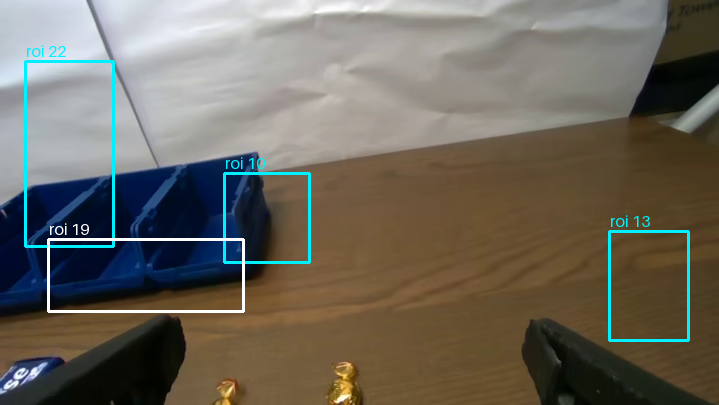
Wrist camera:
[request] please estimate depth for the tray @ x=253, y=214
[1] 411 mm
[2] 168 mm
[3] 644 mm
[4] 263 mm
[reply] 1
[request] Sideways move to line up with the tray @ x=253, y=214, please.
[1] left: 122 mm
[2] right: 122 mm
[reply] 1
